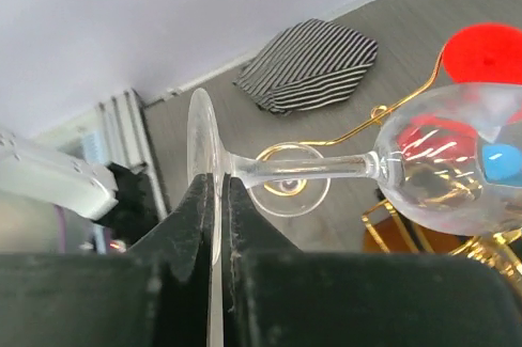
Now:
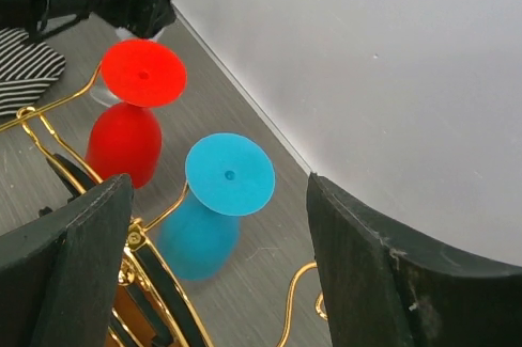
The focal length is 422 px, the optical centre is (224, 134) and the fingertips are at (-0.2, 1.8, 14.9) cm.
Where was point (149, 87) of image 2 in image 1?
[495, 72]
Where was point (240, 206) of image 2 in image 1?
out of view
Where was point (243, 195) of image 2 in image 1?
out of view
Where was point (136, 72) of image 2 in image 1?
[481, 59]
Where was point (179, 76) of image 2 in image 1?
out of view
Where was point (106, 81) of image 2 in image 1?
[449, 73]
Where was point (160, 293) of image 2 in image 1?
out of view
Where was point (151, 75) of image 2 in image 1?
[497, 59]
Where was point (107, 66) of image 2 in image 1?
[449, 58]
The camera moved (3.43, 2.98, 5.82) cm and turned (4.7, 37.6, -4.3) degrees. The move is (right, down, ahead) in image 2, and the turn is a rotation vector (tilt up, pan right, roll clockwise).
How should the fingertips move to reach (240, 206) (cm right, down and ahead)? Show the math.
In image 1: out of view, so can't triangulate
Estimated depth ~ 32.8 cm
Right of the camera = (x - centre x) * depth / focal length = (240 - 224) * 32.8 / 422 = 1.2 cm
Down from the camera = (y - centre y) * depth / focal length = (206 - 134) * 32.8 / 422 = 5.6 cm
Offset = (right, down, depth) - fingertips = (1.2, 5.6, 32.8) - (-0.2, 1.8, 14.9) = (1.4, 3.8, 17.9) cm
Between the fingers? no
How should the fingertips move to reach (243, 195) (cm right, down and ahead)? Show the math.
In image 1: out of view, so can't triangulate
Estimated depth ~ 33.5 cm
Right of the camera = (x - centre x) * depth / focal length = (243 - 224) * 33.5 / 422 = 1.5 cm
Down from the camera = (y - centre y) * depth / focal length = (195 - 134) * 33.5 / 422 = 4.8 cm
Offset = (right, down, depth) - fingertips = (1.5, 4.8, 33.5) - (-0.2, 1.8, 14.9) = (1.7, 3.0, 18.6) cm
Between the fingers? no
